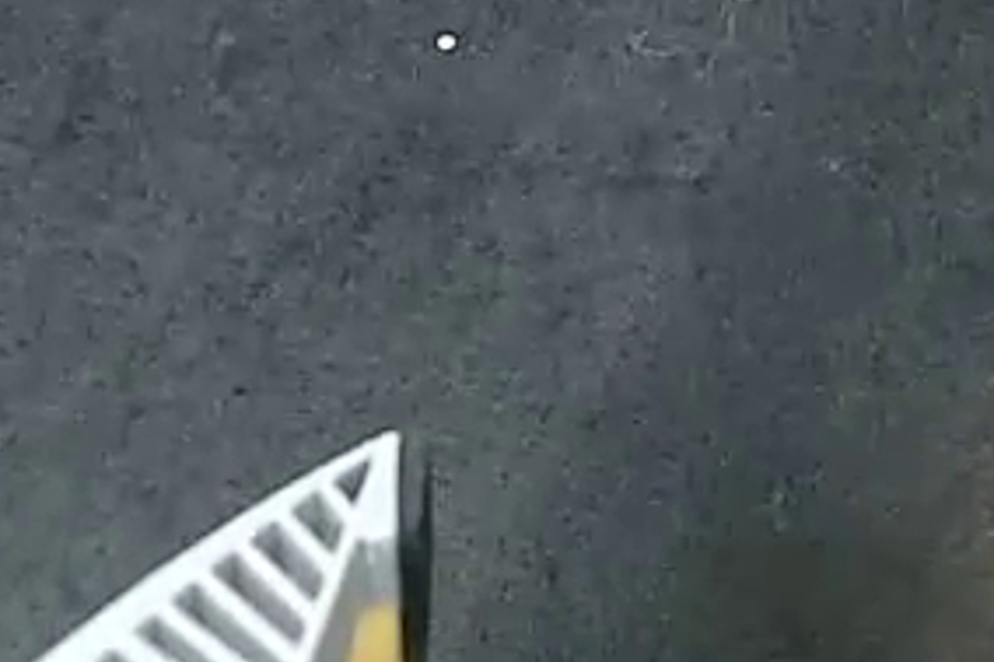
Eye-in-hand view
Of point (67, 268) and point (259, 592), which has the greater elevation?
Point (259, 592).
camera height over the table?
7.3 in.
